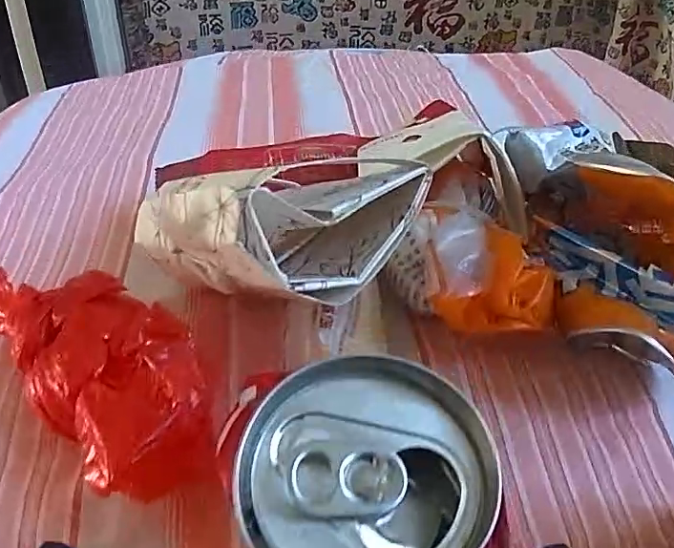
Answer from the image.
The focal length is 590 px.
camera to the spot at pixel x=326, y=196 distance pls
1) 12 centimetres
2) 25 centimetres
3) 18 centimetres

3

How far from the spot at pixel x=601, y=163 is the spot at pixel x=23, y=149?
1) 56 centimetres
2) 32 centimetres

2

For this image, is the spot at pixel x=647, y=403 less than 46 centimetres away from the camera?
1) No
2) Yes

2

